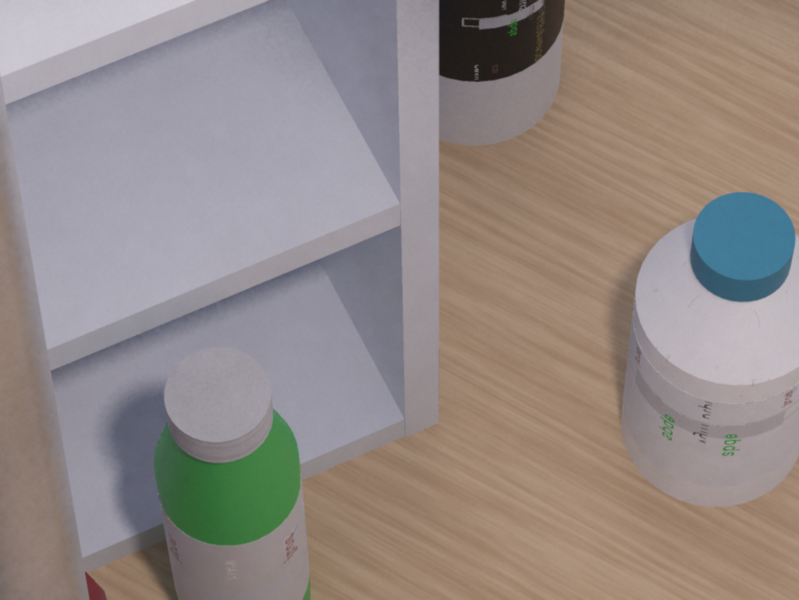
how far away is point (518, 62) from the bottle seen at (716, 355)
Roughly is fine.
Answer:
15 centimetres
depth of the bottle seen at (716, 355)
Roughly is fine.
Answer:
92 centimetres
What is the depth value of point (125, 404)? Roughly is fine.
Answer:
101 centimetres
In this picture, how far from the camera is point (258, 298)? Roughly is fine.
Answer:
102 centimetres
